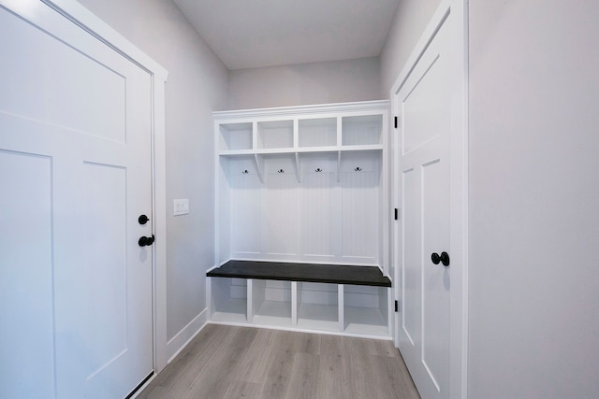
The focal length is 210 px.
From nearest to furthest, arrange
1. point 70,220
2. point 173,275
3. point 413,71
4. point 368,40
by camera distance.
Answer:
point 70,220 < point 413,71 < point 173,275 < point 368,40

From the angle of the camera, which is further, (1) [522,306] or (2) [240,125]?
(2) [240,125]

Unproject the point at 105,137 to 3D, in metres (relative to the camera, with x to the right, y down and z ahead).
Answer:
(-1.05, -0.33, 1.16)

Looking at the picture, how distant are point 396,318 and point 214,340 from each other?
151 cm

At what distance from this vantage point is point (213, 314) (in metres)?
2.13

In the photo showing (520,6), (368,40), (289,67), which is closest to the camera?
(520,6)

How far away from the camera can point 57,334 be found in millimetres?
956

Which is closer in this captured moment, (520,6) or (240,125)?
(520,6)

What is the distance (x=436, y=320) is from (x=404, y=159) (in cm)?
101

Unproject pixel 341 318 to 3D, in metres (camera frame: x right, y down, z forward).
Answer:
(0.37, 1.05, 1.90)

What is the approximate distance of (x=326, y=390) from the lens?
1.34m

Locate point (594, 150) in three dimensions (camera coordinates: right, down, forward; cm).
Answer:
(60, -10, 43)

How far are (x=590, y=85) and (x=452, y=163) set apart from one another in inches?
19.1

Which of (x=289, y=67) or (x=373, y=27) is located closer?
(x=373, y=27)

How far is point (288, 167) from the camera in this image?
2383 mm

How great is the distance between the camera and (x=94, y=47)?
1.09m

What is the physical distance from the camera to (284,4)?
1642 mm

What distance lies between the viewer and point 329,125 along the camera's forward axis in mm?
2301

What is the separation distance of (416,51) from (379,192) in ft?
4.13

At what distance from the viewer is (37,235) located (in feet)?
2.93

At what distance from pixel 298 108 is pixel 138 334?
213 cm

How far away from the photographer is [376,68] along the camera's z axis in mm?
2279

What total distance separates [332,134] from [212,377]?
2.28 metres
